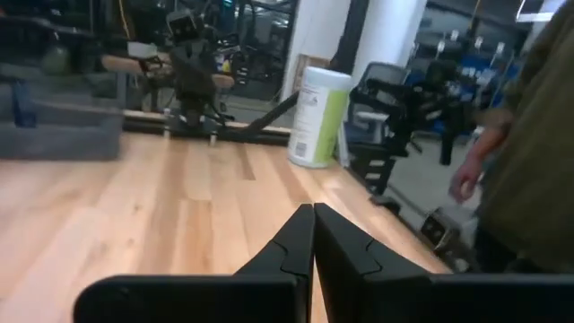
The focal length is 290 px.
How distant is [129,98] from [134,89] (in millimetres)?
75

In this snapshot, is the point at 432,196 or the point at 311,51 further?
the point at 311,51

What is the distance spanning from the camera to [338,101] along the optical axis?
0.624 m

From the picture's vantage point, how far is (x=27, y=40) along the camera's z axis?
3.103 m

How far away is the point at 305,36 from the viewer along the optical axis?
355.6 cm

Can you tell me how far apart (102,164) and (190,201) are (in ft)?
0.629

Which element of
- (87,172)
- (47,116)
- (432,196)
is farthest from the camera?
(432,196)

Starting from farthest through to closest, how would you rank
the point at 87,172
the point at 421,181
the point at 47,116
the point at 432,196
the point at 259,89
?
the point at 259,89
the point at 421,181
the point at 432,196
the point at 47,116
the point at 87,172

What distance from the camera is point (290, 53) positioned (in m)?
3.573

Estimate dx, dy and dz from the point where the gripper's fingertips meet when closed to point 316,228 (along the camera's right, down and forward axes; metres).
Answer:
(-0.002, 0.000, -0.025)

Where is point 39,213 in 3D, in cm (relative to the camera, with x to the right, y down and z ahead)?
(-31.1, 6.1, 35.7)

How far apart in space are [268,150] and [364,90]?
0.556 metres

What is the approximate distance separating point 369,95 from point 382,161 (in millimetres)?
307

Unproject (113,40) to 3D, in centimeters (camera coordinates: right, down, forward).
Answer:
(-190.7, -134.0, 312.3)

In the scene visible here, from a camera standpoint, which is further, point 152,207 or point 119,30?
point 119,30

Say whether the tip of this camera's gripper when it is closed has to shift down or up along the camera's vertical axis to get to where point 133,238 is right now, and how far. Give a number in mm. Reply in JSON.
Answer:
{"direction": "down", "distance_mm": 70}

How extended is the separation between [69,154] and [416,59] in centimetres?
411.9

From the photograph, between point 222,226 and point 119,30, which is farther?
point 119,30

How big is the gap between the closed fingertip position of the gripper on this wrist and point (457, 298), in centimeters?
7.5

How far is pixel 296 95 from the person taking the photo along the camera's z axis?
28.69 inches

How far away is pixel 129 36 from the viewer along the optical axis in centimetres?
311.0

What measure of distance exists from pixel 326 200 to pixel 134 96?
1.834 metres

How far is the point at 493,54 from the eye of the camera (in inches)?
145.96

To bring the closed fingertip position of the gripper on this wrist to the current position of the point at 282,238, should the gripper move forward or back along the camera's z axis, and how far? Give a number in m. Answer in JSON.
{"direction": "back", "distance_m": 0.034}

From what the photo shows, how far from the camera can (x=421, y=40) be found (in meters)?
3.735

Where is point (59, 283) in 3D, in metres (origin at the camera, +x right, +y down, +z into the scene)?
(-0.217, 0.112, 0.271)

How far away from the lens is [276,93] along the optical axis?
3721 mm
